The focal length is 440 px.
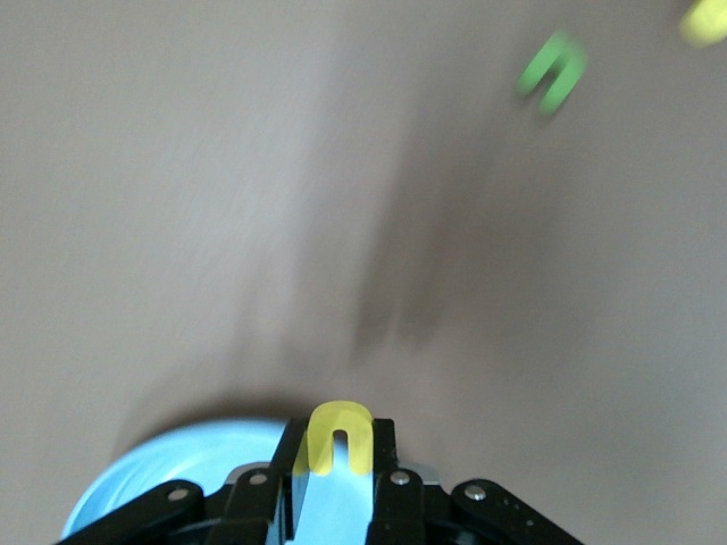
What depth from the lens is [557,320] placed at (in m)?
0.234

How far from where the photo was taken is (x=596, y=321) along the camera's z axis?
0.770 ft

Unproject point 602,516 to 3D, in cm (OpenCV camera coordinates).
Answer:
(14.1, 14.3, 26.1)

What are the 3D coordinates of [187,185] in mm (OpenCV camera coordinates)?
(-87, -45, 213)

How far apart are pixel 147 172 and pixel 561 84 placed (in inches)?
7.87

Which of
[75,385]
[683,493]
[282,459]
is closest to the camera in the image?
[282,459]

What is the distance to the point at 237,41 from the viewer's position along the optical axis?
20.0cm

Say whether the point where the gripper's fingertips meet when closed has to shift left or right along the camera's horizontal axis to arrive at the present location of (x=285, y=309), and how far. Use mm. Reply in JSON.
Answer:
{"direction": "left", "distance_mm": 32}

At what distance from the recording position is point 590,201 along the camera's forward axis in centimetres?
22.1

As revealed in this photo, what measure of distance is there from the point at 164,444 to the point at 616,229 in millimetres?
251

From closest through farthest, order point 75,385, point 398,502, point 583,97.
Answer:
point 398,502
point 583,97
point 75,385

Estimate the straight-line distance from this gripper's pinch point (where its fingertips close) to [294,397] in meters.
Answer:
0.079

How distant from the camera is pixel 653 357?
0.788 ft

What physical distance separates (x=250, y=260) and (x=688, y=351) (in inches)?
9.52

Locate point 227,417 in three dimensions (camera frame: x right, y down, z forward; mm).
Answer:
(-76, 76, 238)

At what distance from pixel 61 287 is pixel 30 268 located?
1.7cm

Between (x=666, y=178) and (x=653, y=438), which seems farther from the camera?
(x=653, y=438)

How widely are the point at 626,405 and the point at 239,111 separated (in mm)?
259

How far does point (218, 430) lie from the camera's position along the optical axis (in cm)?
21.5

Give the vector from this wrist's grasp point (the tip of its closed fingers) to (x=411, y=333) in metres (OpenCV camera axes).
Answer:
(0.034, -0.033, 0.068)

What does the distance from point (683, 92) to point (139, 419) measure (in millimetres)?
324

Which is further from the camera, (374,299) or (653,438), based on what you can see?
(653,438)

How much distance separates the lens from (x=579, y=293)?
23.1 centimetres

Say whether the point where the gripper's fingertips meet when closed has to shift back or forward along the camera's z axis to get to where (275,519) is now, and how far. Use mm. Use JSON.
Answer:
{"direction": "back", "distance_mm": 59}

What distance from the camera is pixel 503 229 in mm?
222

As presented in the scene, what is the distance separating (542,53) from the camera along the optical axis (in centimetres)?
19.9

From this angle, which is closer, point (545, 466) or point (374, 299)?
point (374, 299)
